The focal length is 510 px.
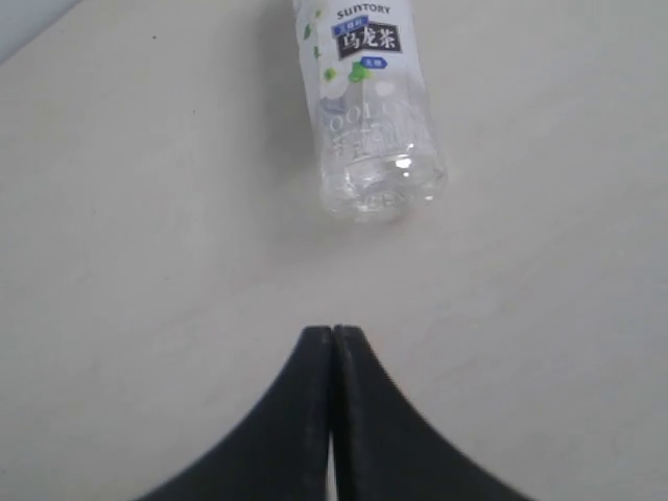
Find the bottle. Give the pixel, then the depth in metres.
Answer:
(365,103), 0.240 metres

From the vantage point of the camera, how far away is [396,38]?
0.25 meters

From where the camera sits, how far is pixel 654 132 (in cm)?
25.5

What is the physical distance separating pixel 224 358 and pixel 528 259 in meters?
0.18

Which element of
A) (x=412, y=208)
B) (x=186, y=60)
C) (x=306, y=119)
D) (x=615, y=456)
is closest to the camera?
(x=615, y=456)

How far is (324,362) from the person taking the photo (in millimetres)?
96

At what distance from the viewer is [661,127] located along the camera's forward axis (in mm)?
255

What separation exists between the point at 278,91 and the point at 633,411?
0.26m

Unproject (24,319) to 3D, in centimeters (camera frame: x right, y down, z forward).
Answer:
(-21.7, 6.5, 36.7)

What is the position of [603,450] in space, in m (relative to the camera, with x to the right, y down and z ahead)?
(0.123, 0.101, 0.236)

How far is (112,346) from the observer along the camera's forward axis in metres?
0.34

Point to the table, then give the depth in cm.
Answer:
(136, 261), 34.4 cm

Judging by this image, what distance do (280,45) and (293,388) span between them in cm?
29.3

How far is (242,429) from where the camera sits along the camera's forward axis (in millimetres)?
75

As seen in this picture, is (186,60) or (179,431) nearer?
(179,431)

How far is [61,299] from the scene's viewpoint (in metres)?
0.36

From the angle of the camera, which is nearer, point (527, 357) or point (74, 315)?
point (527, 357)

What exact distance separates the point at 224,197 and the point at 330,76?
0.388 ft

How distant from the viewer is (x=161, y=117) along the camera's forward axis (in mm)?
361
